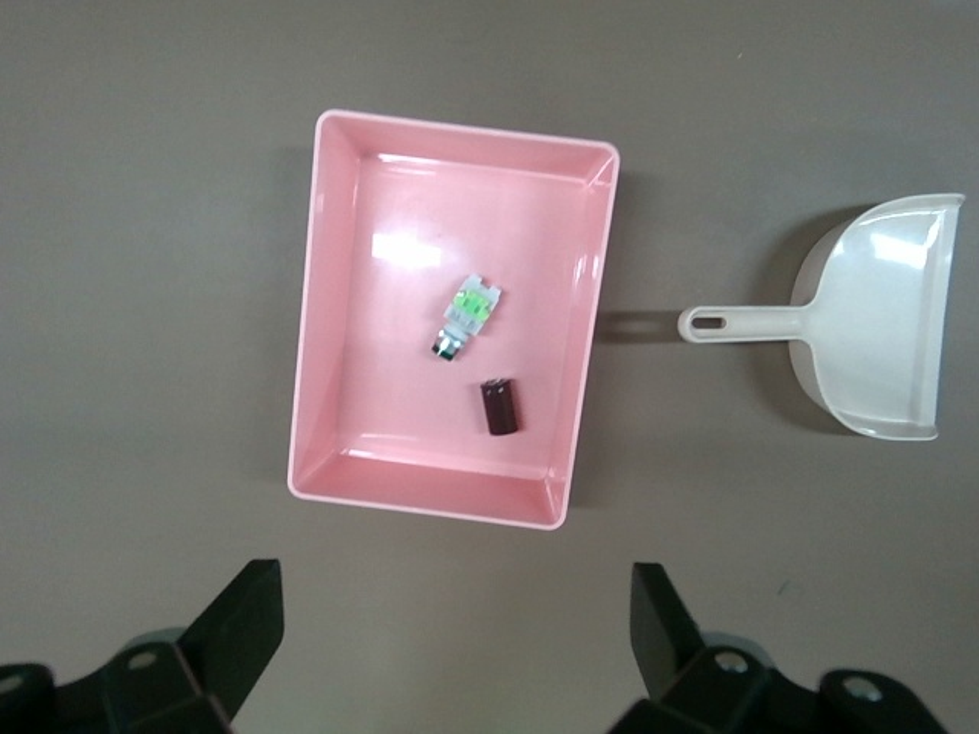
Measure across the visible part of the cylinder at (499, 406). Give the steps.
Real size ~ 5.5 cm
Endpoints: (496, 380), (504, 435)
Size in the image = sqrt((504 - 496)**2 + (435 - 380)**2) = 56 px
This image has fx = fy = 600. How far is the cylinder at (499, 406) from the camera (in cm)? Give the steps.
Depth = focal length * real size / size in the image = 600 * 5.5 / 56 = 58.9 cm
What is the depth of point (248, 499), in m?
0.608
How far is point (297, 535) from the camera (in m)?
0.613
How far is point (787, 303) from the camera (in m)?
0.579
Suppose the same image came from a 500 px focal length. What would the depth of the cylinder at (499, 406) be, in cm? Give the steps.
Depth = focal length * real size / size in the image = 500 * 5.5 / 56 = 49.1 cm
